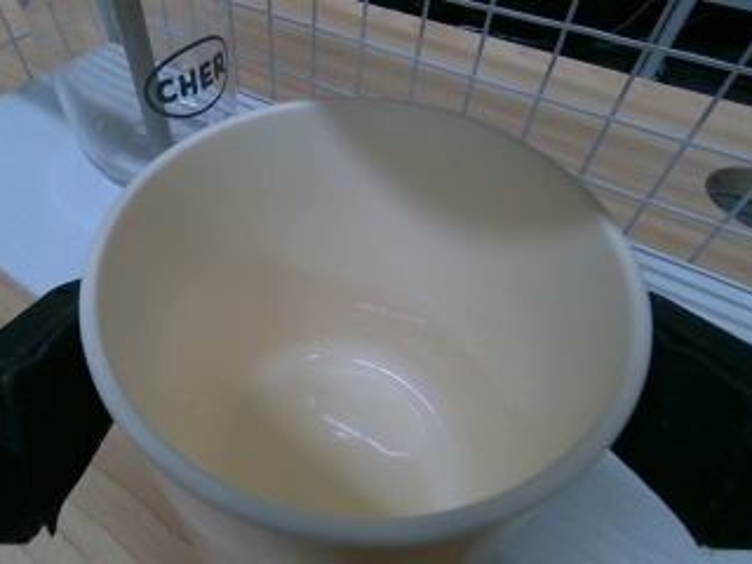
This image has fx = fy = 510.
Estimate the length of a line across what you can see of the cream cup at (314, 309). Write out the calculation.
True size ≈ 7.8 cm
Opposite edges: (93, 254), (640, 390)
Size in the image = √((640 − 93)² + (390 − 254)²) = 564 px
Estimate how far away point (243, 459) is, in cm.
12.5
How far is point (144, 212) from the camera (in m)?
0.089
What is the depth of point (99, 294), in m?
0.075
